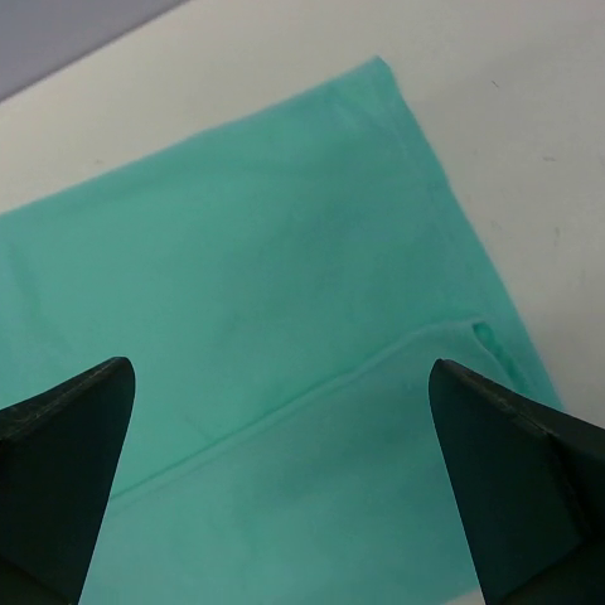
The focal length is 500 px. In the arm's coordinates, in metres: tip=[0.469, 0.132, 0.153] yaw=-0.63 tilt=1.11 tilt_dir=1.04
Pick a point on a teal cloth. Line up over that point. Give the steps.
Teal cloth: at (281, 267)
Going straight down, the gripper lands at: (325, 389)
Gap right in the image ~ -0.026 m
Gap up in the image ~ 0.074 m
Image right, in the arm's axes = (cos(yaw), sin(yaw)) = (cos(-0.63), sin(-0.63)) = (0.808, -0.589)
Image up, in the arm's axes = (-sin(yaw), cos(yaw)) = (0.589, 0.808)
Move = gap right * image right + gap up * image up = -0.026 * (0.808, -0.589) + 0.074 * (0.589, 0.808) = (0.023, 0.075) m
Goal = tip + move = (0.469, 0.132) + (0.023, 0.075) = (0.492, 0.207) m
Distance to move = sqrt(0.023**2 + 0.075**2) = 0.078 m
Already lined up (within 0.02 m)? 0.078 >= 0.02, so no
